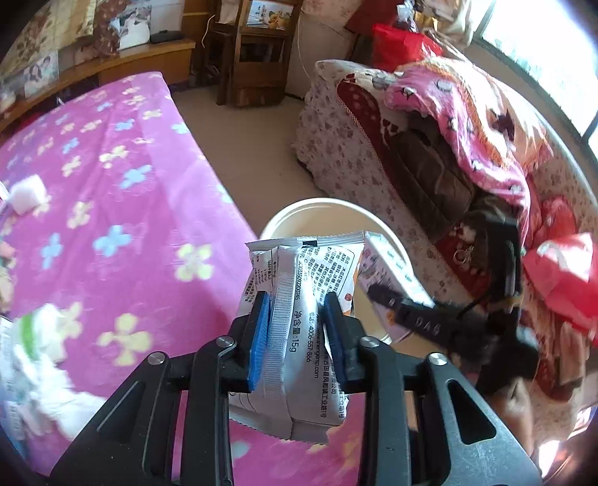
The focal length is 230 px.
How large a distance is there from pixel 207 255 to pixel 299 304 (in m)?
0.125

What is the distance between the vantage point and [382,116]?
53.7cm

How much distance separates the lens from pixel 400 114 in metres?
0.488

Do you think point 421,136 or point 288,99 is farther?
point 288,99

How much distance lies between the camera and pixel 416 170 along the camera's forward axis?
1.585 ft

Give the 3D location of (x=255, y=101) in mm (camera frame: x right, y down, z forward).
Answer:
(-245, -852, 1165)

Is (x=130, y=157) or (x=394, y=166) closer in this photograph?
(x=130, y=157)

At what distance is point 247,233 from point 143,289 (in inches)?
4.54

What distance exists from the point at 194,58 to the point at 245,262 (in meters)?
1.632

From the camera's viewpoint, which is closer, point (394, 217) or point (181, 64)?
point (394, 217)

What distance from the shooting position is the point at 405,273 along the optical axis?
19.6 centimetres

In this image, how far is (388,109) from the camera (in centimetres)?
50.9

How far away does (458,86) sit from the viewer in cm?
38.5

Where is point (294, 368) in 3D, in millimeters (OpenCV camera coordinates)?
(-1, 55, 92)

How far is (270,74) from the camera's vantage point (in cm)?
106.8

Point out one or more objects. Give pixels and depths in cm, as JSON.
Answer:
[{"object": "snack wrapper", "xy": [299, 285], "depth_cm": 11.8}]

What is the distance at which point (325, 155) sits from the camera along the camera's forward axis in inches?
31.93

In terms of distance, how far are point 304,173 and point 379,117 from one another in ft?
1.572
